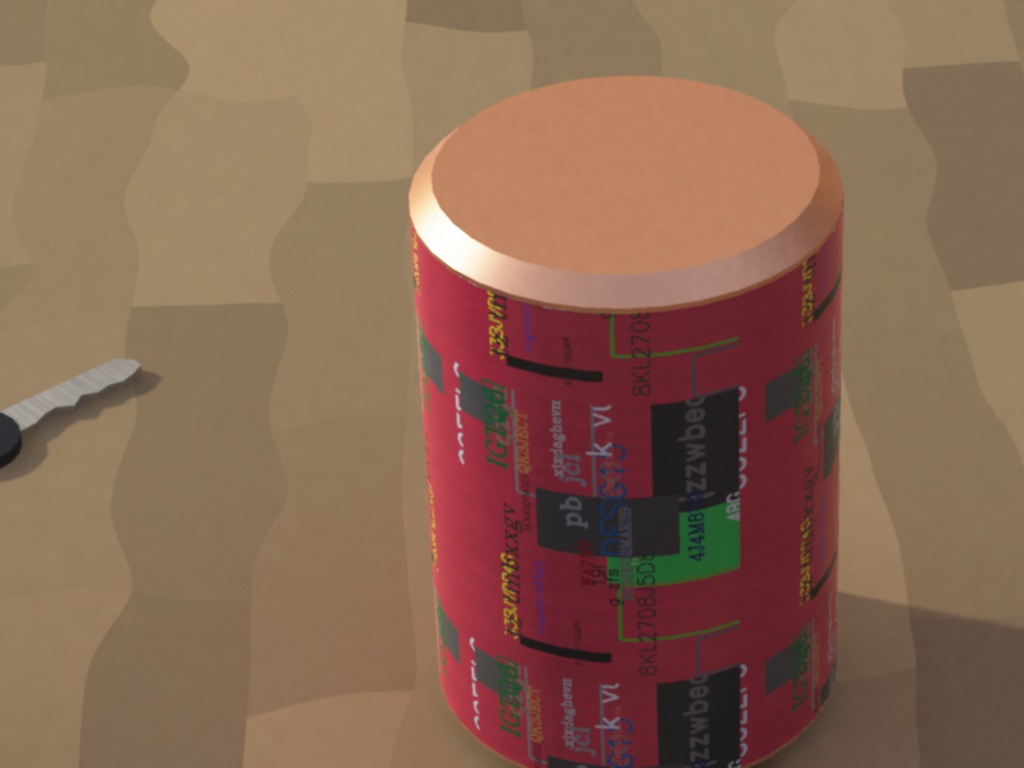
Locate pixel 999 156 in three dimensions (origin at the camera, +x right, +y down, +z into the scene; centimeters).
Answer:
(11.2, -5.2, 81.6)

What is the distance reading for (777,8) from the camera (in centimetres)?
88.0

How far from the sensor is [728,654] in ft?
2.026

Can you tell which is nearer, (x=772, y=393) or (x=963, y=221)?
(x=772, y=393)

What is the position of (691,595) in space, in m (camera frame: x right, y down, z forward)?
(0.031, 0.036, 0.608)

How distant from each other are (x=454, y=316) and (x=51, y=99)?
0.949ft

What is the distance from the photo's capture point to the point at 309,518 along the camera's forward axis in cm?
70.9

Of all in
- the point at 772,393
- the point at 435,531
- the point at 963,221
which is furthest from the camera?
the point at 963,221

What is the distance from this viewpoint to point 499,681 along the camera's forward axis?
24.75 inches

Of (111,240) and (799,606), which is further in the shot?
(111,240)

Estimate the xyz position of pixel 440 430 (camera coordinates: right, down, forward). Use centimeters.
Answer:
(-1.2, 0.8, 61.2)

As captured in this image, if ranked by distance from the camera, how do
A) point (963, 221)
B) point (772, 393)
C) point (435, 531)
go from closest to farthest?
point (772, 393), point (435, 531), point (963, 221)

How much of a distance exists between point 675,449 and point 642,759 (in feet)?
0.218

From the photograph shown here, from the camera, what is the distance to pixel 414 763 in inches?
25.41

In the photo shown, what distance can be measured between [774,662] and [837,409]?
0.152 feet

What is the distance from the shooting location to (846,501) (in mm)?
707

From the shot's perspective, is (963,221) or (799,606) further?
(963,221)

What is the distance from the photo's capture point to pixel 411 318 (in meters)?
0.769

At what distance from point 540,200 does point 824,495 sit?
7.5 cm

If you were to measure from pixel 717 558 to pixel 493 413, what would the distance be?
4.7 centimetres

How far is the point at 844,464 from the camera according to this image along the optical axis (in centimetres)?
71.7

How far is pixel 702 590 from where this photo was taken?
0.607 meters

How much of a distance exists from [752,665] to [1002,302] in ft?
0.559
